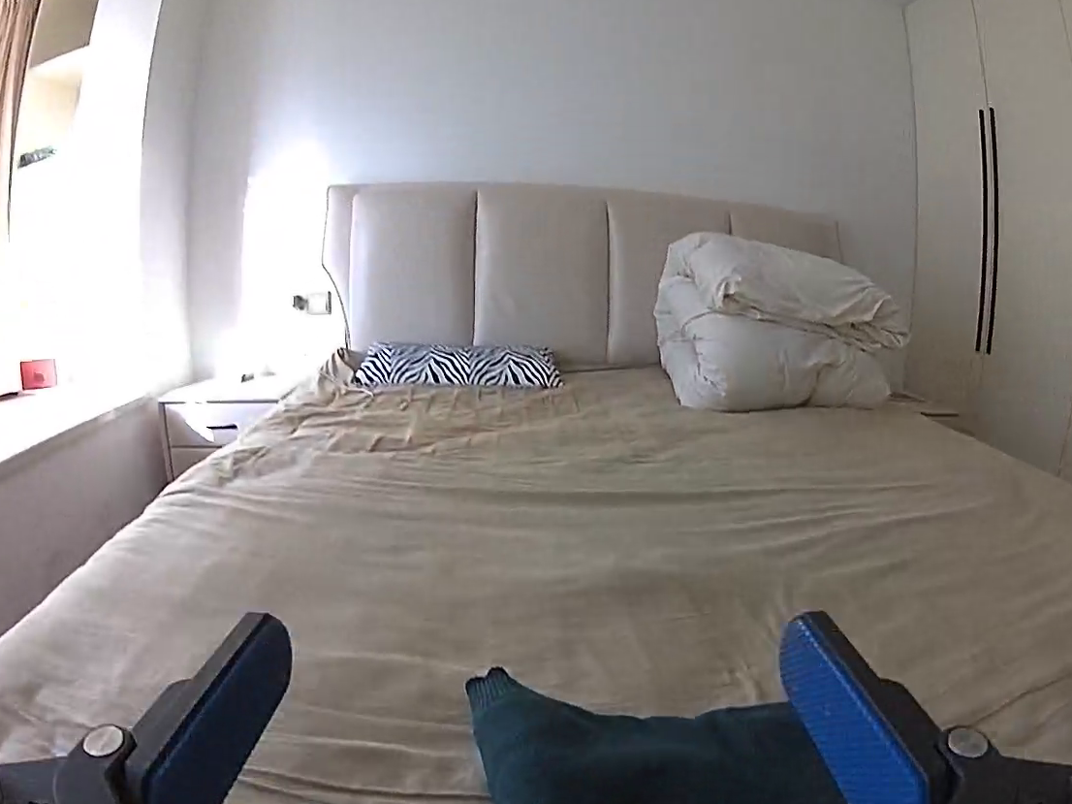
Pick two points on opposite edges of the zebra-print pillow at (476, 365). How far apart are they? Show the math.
Actual size ≈ 61.0 cm
Edges: (359, 366), (555, 365)
Apparent size = √((555 − 359)² + (366 − 365)²) = 196 px
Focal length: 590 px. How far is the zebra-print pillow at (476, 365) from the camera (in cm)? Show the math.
Distance = focal length × actual size ÷ apparent size = 590 × 61.0 ÷ 196 = 183.6 cm
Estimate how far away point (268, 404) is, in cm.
171.5
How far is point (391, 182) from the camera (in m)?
2.099
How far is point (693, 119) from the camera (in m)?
2.008
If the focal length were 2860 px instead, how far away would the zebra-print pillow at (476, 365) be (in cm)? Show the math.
Distance = focal length × actual size ÷ apparent size = 2860 × 61.0 ÷ 196 = 890.1 cm
